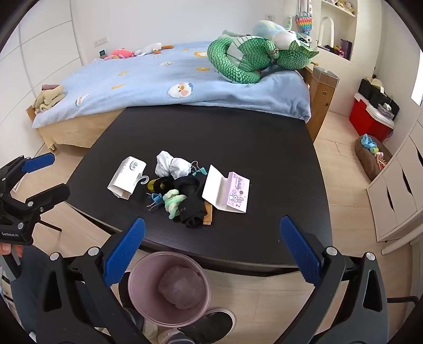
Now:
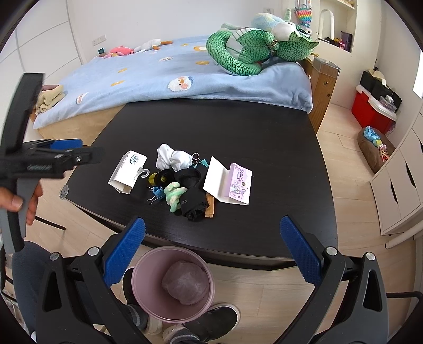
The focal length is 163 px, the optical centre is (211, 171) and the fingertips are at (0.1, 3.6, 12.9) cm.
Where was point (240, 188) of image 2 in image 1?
[237, 196]
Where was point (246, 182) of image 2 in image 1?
[243, 191]
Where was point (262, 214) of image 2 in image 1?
[259, 222]
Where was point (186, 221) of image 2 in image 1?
[184, 228]
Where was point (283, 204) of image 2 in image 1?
[280, 212]
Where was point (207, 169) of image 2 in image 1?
[206, 177]
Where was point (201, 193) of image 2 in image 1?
[199, 201]
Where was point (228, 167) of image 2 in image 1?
[226, 175]
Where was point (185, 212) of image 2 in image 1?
[184, 219]
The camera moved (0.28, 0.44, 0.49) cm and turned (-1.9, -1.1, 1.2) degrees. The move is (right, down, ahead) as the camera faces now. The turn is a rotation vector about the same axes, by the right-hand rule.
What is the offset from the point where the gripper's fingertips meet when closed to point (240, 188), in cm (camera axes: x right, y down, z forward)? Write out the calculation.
In image 1: (237, 196)
Lens distortion: small
With the camera's turn undone = (237, 196) rotated by (1.9, 1.1, -1.2) degrees = (241, 190)
Disparity in y = 190 - 188 = 2 px, too small to triangulate
Depth ~ 24.7 cm
Right of the camera = (x - centre x) * depth / focal length = (240 - 211) * 24.7 / 163 = 4.4 cm
Down from the camera = (y - centre y) * depth / focal length = (188 - 171) * 24.7 / 163 = 2.6 cm
From the fingertips = (right, down, depth) - fingertips = (4.4, 2.6, 24.7) - (0.1, 3.6, 12.9) = (4.3, -1.0, 11.8) cm
Between the fingers? no
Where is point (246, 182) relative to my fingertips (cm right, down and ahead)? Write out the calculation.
In image 1: (243, 191)
Lens distortion: small
With the camera's turn undone = (243, 191) rotated by (1.9, 1.1, -1.2) degrees = (247, 185)
Disparity in y = 185 - 182 = 3 px, too small to triangulate
Depth ~ 25.7 cm
Right of the camera = (x - centre x) * depth / focal length = (246 - 211) * 25.7 / 163 = 5.5 cm
Down from the camera = (y - centre y) * depth / focal length = (182 - 171) * 25.7 / 163 = 1.7 cm
From the fingertips = (right, down, depth) - fingertips = (5.5, 1.7, 25.7) - (0.1, 3.6, 12.9) = (5.4, -1.9, 12.8) cm
Between the fingers? no
